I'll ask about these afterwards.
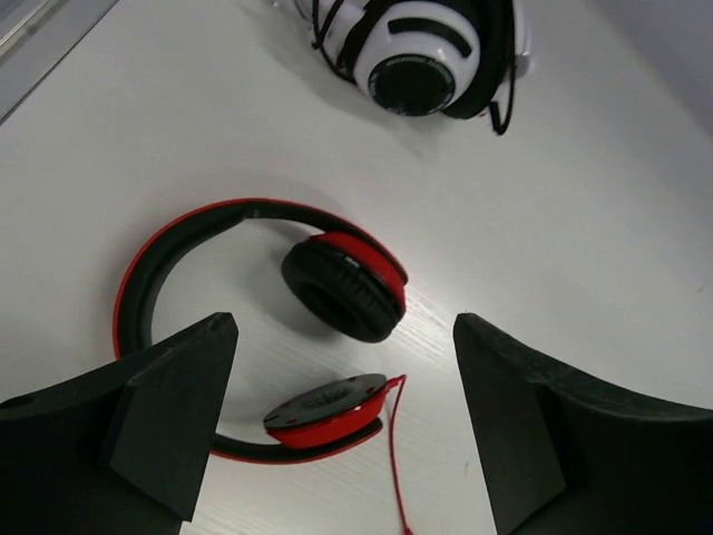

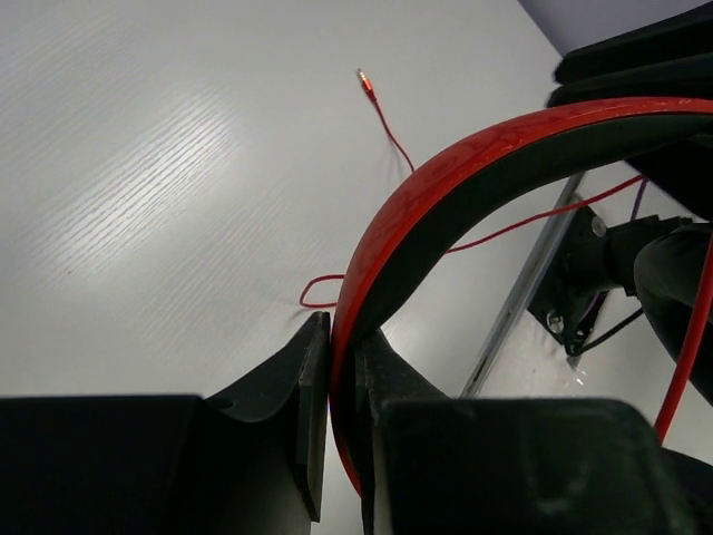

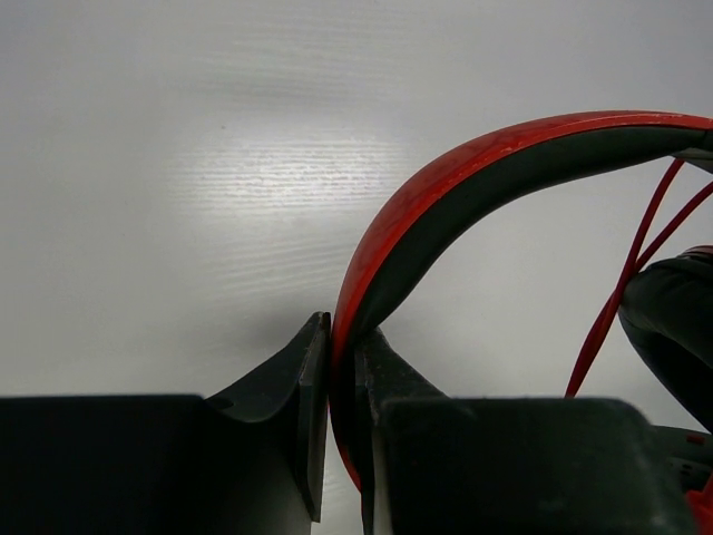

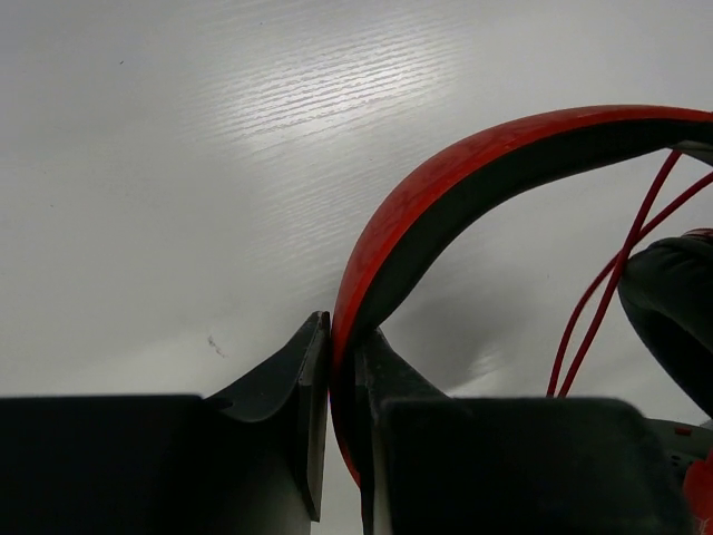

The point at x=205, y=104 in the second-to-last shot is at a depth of 9.4 inches.
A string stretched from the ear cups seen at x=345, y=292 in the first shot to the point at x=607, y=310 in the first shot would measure 12.9 inches.
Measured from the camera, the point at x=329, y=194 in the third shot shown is 10.4 inches away.
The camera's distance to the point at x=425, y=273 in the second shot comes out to 4.3 inches.
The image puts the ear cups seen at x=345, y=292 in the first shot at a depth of 11.0 inches.
